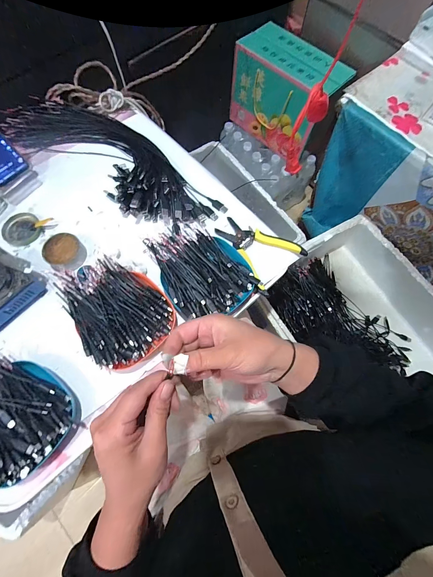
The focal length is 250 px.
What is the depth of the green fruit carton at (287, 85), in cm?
84.3
